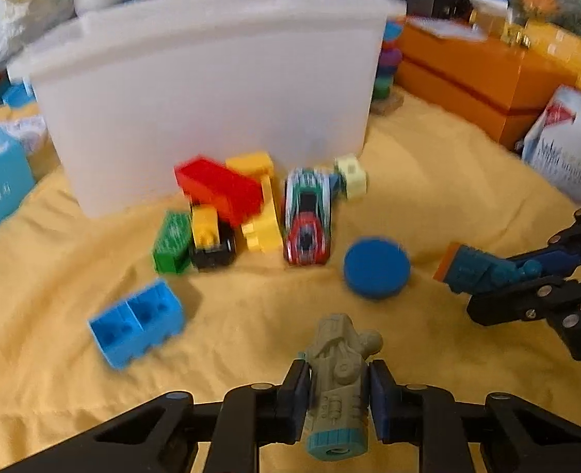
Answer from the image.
Judging by eye, point <183, 2> is 0.322 metres from the camera.
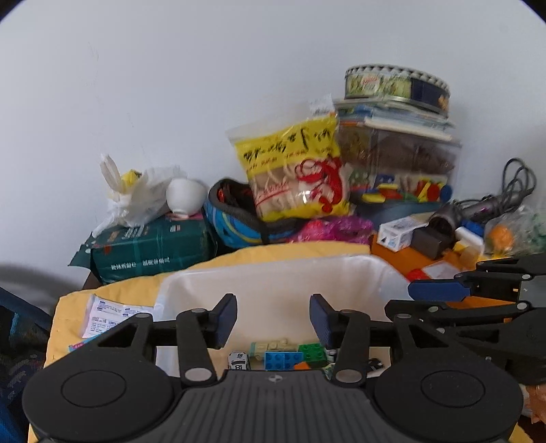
Judging by eye, point <319, 175> is 0.528 metres from the camera.
